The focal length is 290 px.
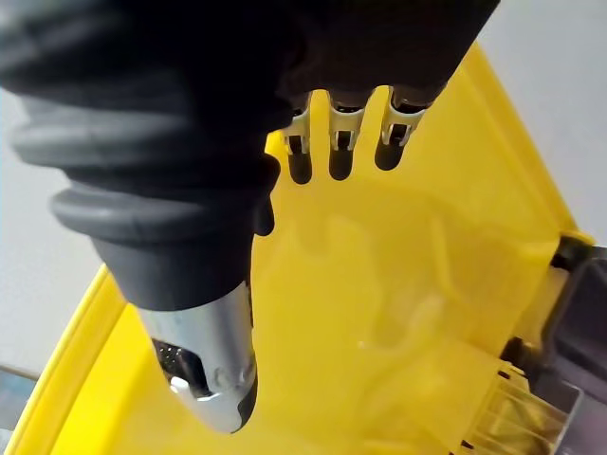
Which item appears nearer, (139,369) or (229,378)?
(229,378)

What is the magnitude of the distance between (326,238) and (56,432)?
18.6cm

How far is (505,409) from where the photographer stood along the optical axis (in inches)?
11.09

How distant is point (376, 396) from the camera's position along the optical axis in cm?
24.4

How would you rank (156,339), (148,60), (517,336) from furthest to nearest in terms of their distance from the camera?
(517,336)
(156,339)
(148,60)

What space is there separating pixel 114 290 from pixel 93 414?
0.070 meters

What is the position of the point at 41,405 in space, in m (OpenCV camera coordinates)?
(-0.120, 0.079, 0.132)

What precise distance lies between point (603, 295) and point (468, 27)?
315 mm

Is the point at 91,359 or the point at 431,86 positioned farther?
the point at 91,359

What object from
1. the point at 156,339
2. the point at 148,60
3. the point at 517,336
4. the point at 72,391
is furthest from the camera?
the point at 517,336

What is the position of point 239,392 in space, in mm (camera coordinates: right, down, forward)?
(-16, 43, 79)

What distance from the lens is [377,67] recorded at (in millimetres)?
69

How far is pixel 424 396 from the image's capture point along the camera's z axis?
26.4cm

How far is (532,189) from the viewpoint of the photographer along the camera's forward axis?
10.65 inches

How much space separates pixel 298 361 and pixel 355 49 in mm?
195

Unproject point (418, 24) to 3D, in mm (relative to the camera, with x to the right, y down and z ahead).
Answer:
(23, -41, 55)

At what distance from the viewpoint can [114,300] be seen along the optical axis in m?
0.153

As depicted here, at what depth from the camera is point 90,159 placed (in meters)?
0.047

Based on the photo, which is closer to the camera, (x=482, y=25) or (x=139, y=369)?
(x=482, y=25)

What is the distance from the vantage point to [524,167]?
0.261m

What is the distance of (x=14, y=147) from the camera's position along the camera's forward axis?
0.051 m

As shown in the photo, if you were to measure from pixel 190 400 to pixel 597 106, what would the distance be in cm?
55.4

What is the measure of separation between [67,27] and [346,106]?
0.107 m
